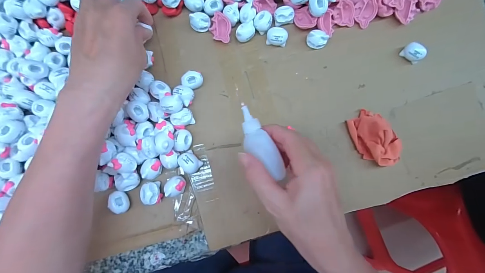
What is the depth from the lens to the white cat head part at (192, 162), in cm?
28.3
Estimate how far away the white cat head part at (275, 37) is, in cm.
31.1
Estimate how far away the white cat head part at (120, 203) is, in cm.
27.9
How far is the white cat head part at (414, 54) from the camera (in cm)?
31.4
